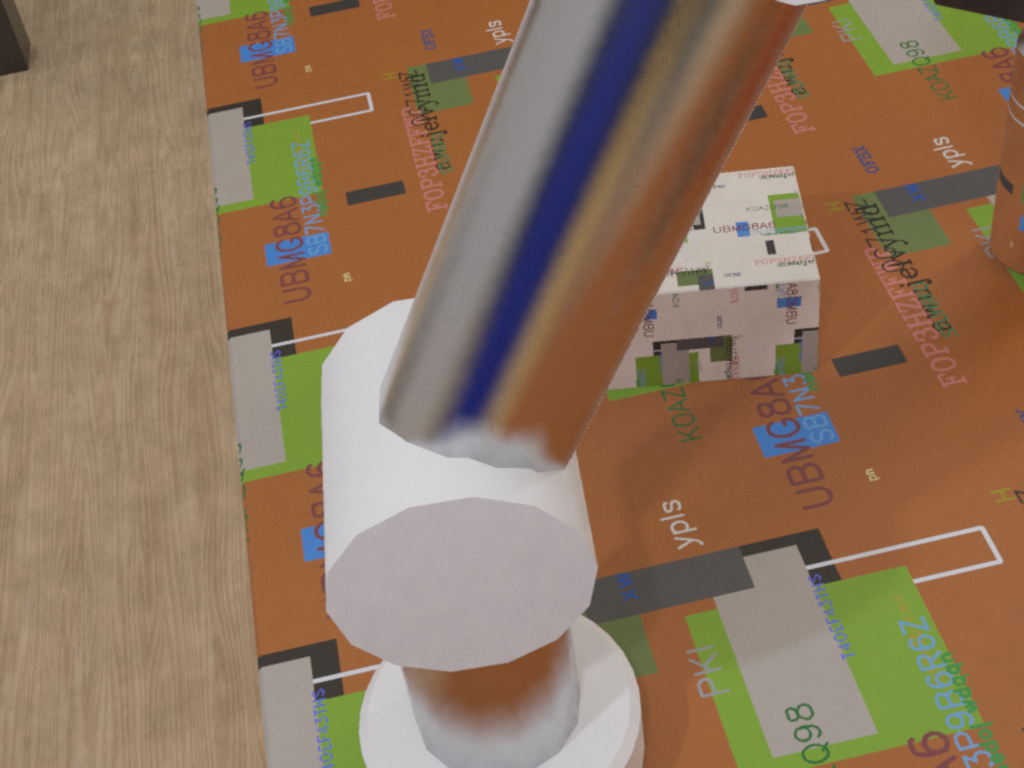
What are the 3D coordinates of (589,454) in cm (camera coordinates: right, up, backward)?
(3.8, -3.5, -76.0)

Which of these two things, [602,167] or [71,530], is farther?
[71,530]

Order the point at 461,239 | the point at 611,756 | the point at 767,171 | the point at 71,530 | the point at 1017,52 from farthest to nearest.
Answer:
the point at 71,530, the point at 767,171, the point at 1017,52, the point at 611,756, the point at 461,239

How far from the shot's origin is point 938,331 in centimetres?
79.4

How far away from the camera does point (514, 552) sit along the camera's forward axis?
480mm

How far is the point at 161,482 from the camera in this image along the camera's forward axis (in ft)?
6.854

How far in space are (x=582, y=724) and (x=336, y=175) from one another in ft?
1.488

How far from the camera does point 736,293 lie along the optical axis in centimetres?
74.4

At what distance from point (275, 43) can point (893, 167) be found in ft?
1.445

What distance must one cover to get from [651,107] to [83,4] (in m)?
2.896

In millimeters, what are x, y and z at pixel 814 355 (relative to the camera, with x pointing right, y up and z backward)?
(153, 14, -774)

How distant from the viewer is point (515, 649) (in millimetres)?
515

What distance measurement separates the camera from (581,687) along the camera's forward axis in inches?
24.48

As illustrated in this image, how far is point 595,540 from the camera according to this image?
2.364 ft

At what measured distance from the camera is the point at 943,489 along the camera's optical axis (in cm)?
71.9

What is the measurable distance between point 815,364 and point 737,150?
196 millimetres

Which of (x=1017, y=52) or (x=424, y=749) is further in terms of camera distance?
(x=1017, y=52)

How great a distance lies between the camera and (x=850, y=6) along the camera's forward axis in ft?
3.350

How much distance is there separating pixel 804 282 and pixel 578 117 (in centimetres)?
36.7

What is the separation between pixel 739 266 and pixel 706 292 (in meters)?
0.023

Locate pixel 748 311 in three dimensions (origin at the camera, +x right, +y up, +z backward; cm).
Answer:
(11.6, 3.6, -75.3)

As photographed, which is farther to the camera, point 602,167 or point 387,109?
point 387,109

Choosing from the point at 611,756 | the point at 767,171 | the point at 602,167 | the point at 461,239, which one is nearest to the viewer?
the point at 602,167
